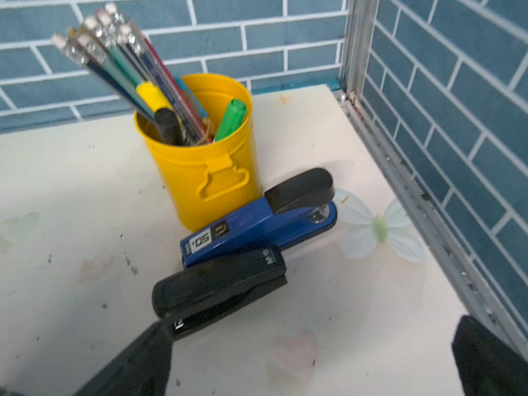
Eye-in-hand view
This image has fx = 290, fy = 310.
**Question:** Camera's-eye view: which sideways move, right or left, would carry the gripper clear of the yellow cup?
**Answer:** right

**Question:** If this photo were flipped horizontally, would the yellow cup appear on the left or right side of the gripper?
**Answer:** right

